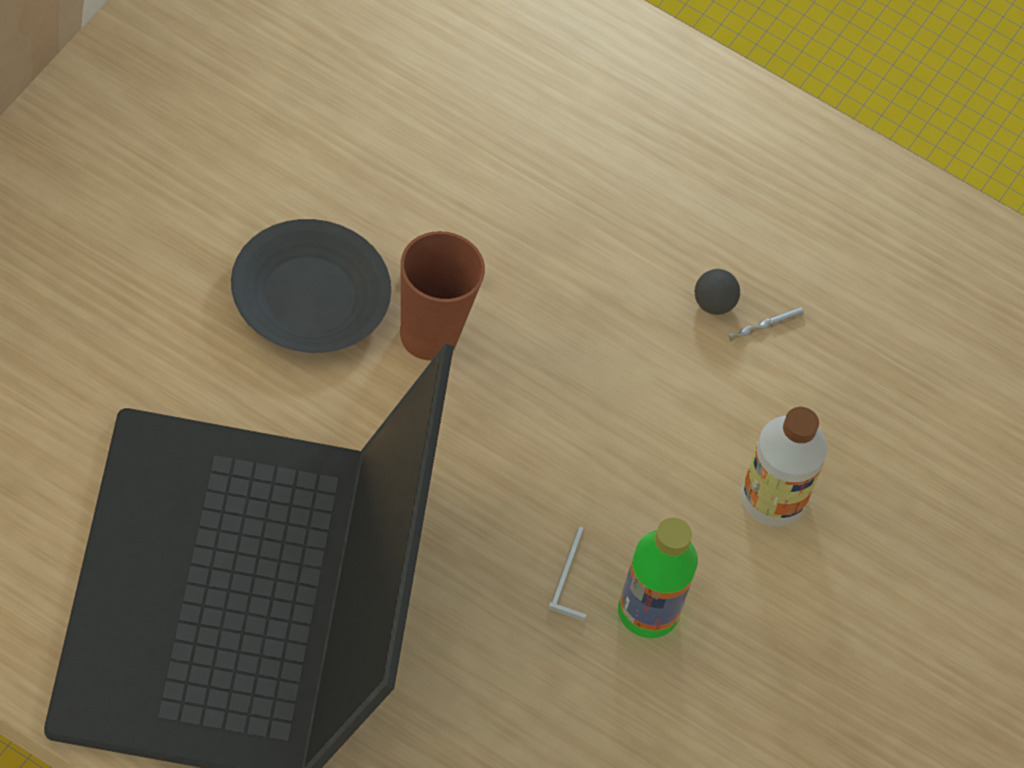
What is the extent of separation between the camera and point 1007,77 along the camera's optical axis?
4.306 m

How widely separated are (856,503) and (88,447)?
2.266ft

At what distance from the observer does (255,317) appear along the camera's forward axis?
322.9 centimetres

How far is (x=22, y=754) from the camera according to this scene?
12.025 feet

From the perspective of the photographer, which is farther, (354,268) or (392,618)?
(354,268)

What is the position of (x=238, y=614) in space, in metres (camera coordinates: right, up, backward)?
(-0.235, -0.198, -3.068)

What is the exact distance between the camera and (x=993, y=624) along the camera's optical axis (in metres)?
3.173

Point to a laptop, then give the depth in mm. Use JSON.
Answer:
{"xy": [245, 588], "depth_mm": 3082}

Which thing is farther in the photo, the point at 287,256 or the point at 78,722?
the point at 287,256

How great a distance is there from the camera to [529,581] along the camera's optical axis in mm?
3136

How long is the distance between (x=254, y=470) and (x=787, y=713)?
0.514 meters

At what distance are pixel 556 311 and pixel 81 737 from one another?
2.037 ft

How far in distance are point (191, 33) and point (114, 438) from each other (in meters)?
0.467

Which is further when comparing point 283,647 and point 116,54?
point 116,54

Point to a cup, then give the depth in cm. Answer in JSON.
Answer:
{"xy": [437, 291], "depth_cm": 324.5}

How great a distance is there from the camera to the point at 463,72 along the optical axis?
3.426 metres

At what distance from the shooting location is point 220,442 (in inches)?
124.32

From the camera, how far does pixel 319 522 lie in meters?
3.126

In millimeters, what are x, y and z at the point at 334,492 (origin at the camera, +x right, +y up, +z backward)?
(-156, -96, -3144)
